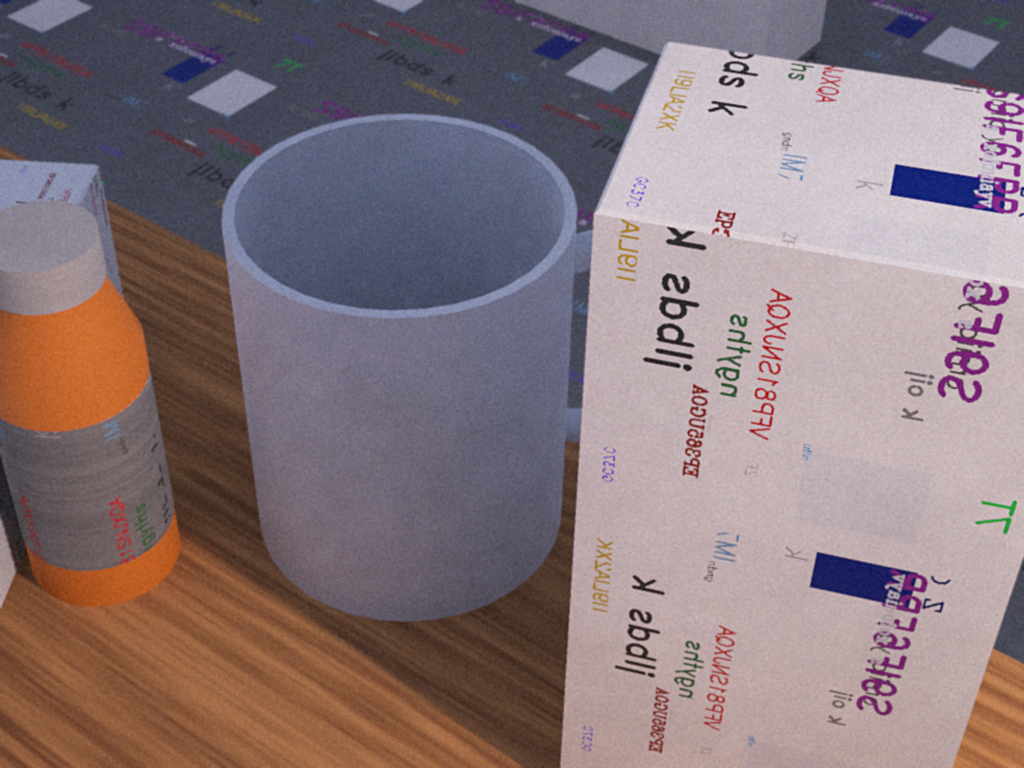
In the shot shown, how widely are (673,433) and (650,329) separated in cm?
2.6

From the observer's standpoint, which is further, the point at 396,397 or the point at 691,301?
the point at 396,397

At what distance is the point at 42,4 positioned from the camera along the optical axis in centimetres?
209.5

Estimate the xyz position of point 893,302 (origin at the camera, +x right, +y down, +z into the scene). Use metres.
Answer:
(0.067, -0.014, 0.278)

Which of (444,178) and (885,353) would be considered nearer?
(885,353)

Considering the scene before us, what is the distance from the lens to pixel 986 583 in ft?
1.034

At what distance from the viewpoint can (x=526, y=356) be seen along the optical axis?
1.302 ft

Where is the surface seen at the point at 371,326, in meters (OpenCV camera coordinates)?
(-0.033, -0.014, 0.373)

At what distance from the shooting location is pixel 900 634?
1.086ft

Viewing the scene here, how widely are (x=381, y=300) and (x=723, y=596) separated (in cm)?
17.7

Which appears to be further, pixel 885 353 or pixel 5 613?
pixel 5 613

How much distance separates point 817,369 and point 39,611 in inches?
9.87

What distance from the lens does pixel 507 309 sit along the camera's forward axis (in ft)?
1.250

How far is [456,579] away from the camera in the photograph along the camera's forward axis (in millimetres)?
435

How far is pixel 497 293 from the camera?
37.8cm

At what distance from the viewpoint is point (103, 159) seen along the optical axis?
5.969ft
